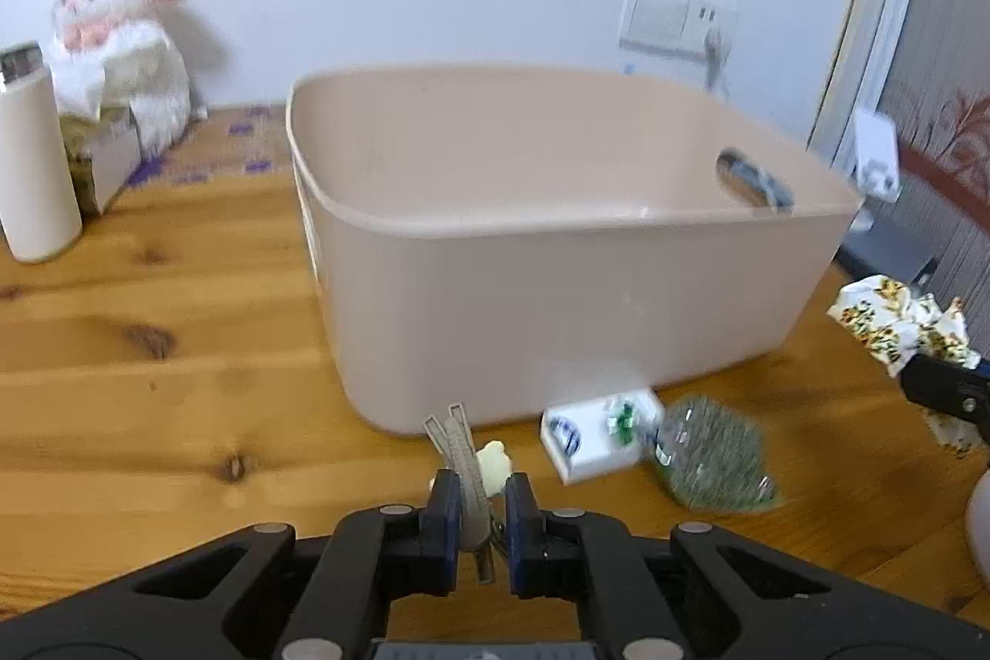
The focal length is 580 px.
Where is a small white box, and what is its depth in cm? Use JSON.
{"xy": [599, 433], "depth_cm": 26.1}
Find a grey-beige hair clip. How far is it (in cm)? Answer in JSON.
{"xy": [463, 460], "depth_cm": 14.0}
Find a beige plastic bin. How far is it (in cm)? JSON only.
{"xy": [561, 273], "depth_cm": 20.4}
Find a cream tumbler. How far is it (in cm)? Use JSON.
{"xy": [24, 156], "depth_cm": 28.1}
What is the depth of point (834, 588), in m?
0.068
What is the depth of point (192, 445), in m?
0.243
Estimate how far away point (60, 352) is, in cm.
27.1
